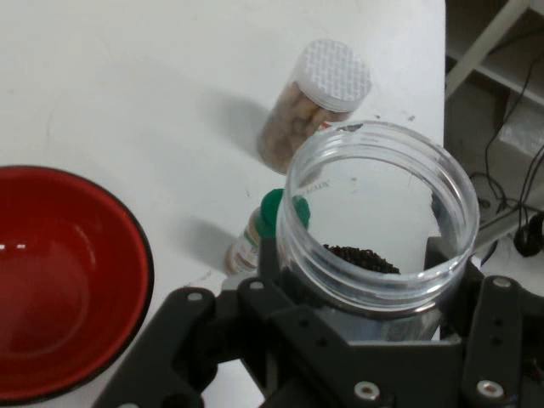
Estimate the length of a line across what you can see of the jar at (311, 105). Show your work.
Actual span ≈ 13.3 cm
Edge pixels: (269, 166), (351, 49)
Span in the image = sqrt((351 - 269)^2 + (166 - 49)^2) = 143 px
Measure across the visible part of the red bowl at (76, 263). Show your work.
Actual span ≈ 14.0 cm
Edge pixels: (76, 176), (76, 385)
Span in the image = 385 - 176 = 209 px
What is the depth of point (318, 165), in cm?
18.2
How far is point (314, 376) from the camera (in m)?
0.100
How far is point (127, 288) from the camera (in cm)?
34.9
